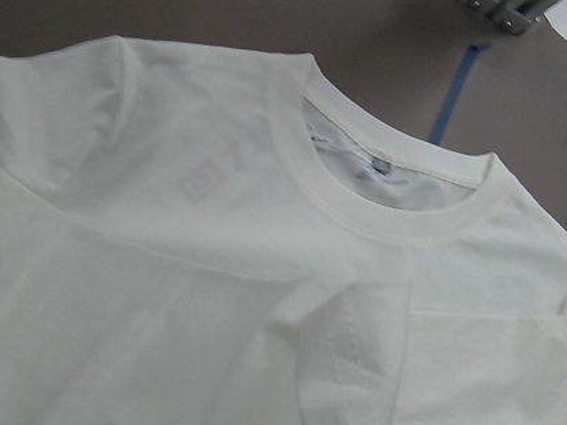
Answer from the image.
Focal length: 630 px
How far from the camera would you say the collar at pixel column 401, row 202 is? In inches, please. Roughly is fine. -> The depth is 18 inches.
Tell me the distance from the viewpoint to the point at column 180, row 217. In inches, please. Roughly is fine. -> I'd estimate 16 inches.
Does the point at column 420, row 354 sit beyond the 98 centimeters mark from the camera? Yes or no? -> No
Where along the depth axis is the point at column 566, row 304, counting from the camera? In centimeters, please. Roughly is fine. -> Estimated at 48 centimeters.
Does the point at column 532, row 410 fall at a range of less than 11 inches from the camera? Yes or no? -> No
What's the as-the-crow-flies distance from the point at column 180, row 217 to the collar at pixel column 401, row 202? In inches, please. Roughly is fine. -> Roughly 6 inches.
